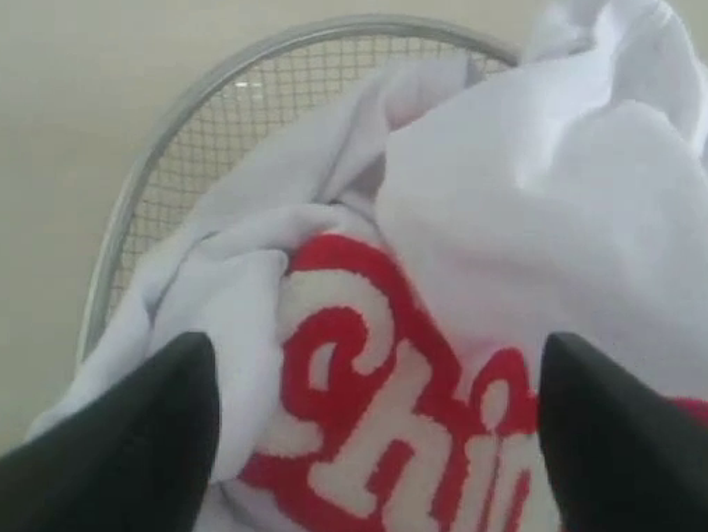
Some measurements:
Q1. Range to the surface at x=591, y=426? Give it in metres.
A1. 0.11

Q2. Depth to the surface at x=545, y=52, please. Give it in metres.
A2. 0.23

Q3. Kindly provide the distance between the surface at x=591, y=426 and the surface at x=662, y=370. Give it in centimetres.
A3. 7

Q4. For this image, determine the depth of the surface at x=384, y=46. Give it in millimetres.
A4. 263

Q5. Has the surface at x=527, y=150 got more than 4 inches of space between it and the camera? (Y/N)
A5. Y.

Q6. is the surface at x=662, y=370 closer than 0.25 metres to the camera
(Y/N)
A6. Y.

